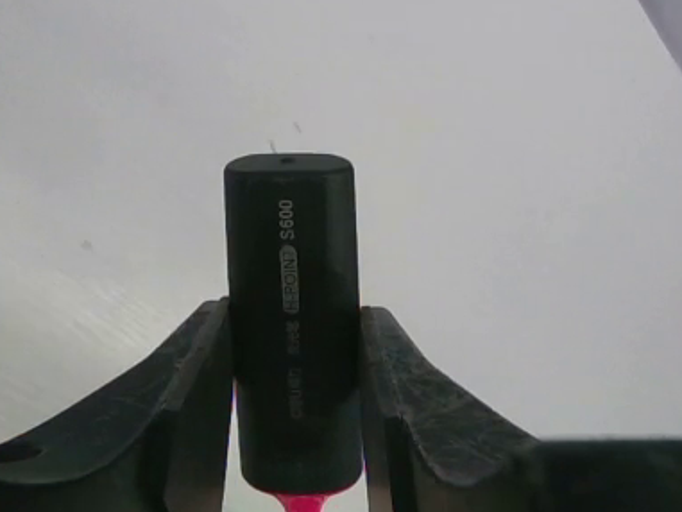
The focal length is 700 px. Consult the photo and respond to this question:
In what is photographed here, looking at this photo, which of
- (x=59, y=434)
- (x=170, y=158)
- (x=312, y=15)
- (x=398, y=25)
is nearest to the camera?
(x=59, y=434)

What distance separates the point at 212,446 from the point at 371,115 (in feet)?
0.96

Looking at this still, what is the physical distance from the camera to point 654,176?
0.56 meters

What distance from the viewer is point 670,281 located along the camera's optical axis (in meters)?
0.58

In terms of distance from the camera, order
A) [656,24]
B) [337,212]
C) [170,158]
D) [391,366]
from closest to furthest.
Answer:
[391,366]
[337,212]
[170,158]
[656,24]

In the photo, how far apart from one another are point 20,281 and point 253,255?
17.8 centimetres

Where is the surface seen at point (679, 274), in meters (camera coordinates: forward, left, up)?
(0.592, -0.284, -0.016)

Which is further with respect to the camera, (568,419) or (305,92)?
(568,419)

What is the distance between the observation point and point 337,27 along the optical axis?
356mm

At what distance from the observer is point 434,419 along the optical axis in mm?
86

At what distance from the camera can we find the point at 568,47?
478mm

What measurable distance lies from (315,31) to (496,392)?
0.25 meters

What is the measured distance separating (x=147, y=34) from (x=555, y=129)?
29.1 centimetres

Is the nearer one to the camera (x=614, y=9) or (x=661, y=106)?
(x=614, y=9)

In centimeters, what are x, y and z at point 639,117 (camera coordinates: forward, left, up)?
(54.0, -23.0, 10.7)

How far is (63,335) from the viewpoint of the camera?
0.917 feet

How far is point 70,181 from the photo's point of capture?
0.28 m

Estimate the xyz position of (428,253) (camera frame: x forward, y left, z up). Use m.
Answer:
(0.407, -0.050, 0.002)

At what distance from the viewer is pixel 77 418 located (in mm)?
86

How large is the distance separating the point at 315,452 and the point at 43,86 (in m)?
0.20

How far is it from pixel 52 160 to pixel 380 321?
0.19 meters

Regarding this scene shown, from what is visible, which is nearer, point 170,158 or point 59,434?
point 59,434

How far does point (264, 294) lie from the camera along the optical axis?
0.13m
